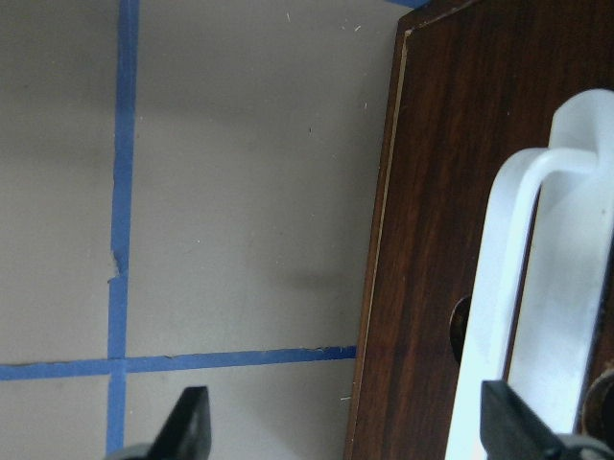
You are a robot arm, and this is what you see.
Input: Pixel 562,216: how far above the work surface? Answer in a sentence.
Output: It's 16.1 cm up.
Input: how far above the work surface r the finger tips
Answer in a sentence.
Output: The tips are 14.1 cm up.
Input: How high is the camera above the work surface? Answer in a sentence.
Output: It's 27.4 cm up.
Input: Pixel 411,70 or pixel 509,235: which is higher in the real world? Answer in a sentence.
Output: It's pixel 509,235.
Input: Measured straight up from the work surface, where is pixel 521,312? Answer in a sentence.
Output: It's 15.1 cm up.
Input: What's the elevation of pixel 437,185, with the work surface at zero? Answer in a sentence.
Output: It's 6.8 cm up.
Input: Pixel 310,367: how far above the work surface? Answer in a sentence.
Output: Its height is 0.0 cm.
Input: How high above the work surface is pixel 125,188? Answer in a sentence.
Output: Its height is 0.0 cm.
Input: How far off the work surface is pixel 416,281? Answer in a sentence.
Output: Its height is 6.1 cm.
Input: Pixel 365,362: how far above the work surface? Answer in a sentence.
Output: It's 1.7 cm up.
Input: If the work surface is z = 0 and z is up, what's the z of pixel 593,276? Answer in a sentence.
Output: It's 17.5 cm up.
